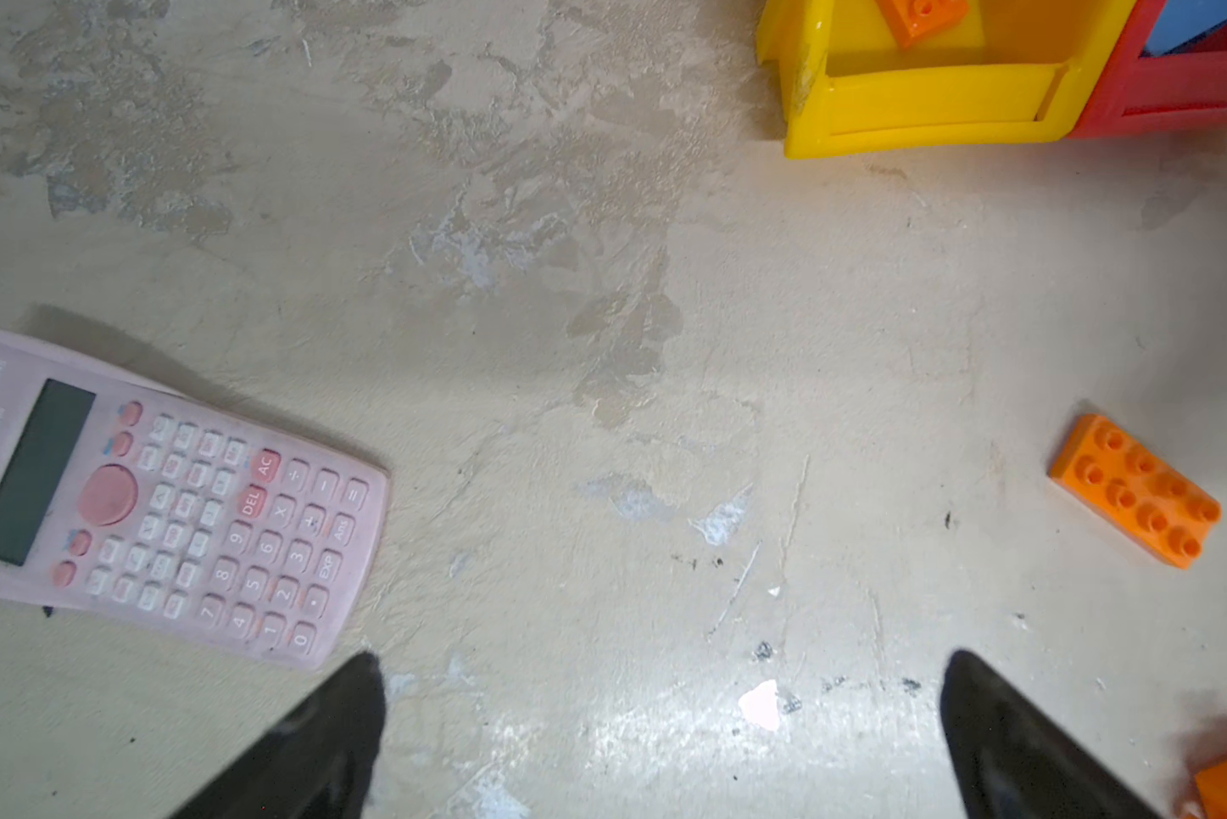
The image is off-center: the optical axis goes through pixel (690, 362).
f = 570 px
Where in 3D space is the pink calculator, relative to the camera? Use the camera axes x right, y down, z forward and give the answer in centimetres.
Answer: (-20.3, 5.1, 20.8)
